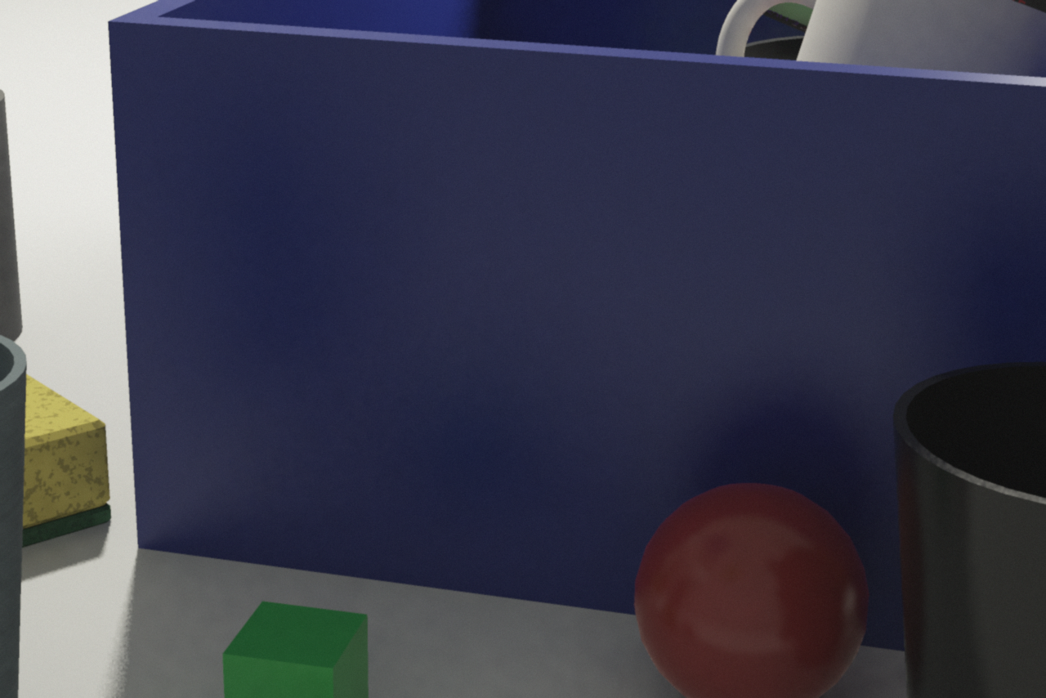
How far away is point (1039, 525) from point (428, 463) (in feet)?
0.722

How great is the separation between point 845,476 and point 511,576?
0.108 meters

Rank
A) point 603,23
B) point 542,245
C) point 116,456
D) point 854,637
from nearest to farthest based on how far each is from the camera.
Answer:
point 854,637
point 542,245
point 116,456
point 603,23

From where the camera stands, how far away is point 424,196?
0.560 m

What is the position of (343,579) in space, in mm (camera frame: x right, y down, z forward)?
(-56, 72, 607)

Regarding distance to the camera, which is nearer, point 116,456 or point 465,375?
point 465,375

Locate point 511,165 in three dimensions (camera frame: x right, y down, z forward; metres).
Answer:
(-0.003, -0.052, 0.550)

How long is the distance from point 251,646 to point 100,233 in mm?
475

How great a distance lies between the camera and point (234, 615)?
1.917 feet

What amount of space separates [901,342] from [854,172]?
50 mm

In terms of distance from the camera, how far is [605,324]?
560 millimetres

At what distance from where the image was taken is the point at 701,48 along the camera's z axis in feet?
3.023

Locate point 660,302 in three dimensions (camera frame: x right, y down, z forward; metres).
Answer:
(0.039, -0.013, 0.553)

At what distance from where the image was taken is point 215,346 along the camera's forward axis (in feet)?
1.947

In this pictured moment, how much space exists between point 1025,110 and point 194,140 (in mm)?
236

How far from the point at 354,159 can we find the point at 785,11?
0.261 metres

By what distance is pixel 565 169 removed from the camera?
54.7 cm

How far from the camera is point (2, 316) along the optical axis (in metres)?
0.790

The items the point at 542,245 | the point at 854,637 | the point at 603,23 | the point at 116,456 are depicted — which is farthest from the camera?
the point at 603,23

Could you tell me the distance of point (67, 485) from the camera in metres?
0.628

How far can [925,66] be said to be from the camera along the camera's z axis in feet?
2.033

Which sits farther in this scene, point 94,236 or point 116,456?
point 94,236

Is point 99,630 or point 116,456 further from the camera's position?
point 116,456
